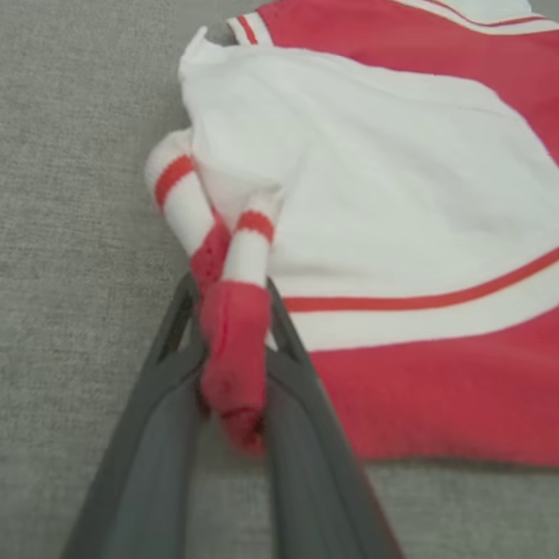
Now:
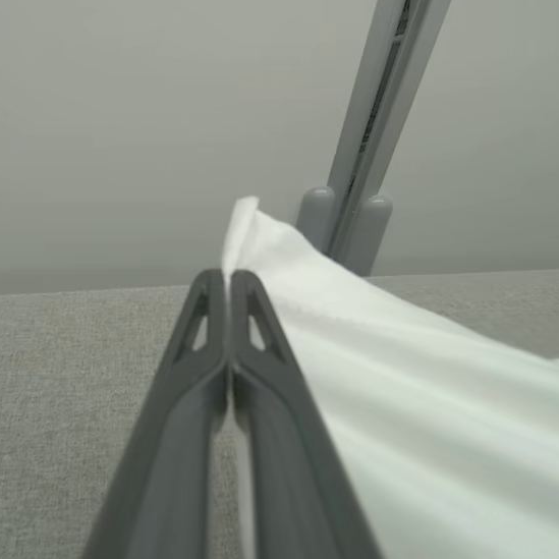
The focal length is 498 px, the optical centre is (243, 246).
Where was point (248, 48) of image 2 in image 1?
out of view
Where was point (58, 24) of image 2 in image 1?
out of view
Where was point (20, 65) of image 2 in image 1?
out of view
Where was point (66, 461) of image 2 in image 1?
out of view
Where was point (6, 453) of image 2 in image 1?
out of view
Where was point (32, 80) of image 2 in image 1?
out of view
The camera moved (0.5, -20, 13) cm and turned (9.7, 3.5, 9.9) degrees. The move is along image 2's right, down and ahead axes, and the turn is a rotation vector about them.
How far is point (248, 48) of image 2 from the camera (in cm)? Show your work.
In image 1: out of view, so can't triangulate
Depth by eye ≈ 39.7 cm
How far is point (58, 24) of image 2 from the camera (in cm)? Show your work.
In image 1: out of view, so can't triangulate
Depth by eye ≈ 36.5 cm
